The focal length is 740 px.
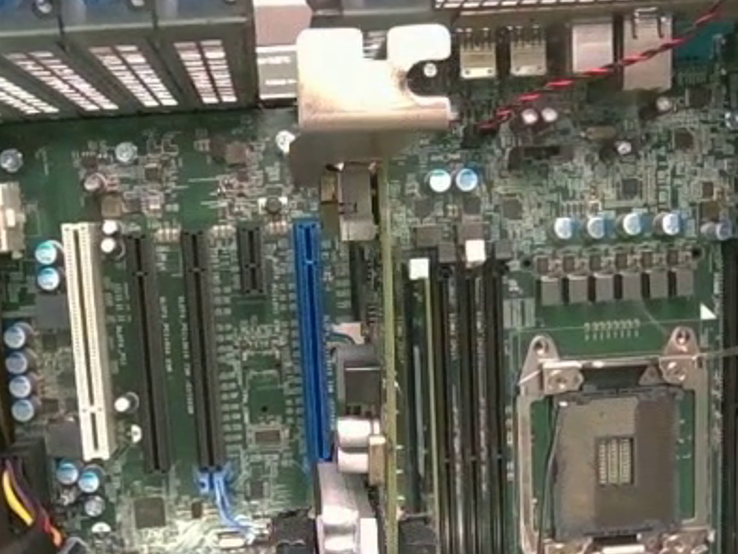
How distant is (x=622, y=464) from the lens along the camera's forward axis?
0.29 metres

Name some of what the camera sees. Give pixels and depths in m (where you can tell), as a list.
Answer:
- gpu (355, 421)
- processor socket (618, 468): 0.294 m

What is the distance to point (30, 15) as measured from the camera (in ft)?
0.52

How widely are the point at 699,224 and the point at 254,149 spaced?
17.2 cm

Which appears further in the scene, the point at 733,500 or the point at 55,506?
the point at 733,500

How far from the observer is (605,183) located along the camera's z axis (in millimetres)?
289

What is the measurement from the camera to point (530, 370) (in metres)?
0.29

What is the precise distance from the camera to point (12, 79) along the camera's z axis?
19.8cm

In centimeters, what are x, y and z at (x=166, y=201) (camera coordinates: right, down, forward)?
(-7.5, -2.8, 26.9)

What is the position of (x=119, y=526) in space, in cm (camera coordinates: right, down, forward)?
(-9.6, 9.6, 27.1)

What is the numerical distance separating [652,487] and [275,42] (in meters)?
0.22

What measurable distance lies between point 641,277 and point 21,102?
0.23 m

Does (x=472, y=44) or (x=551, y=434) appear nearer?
(x=472, y=44)

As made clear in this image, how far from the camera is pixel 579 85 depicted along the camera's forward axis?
0.925ft

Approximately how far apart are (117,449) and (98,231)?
82mm

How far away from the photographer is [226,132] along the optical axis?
0.27 metres

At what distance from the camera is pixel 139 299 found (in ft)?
0.86

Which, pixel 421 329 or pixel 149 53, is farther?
pixel 421 329
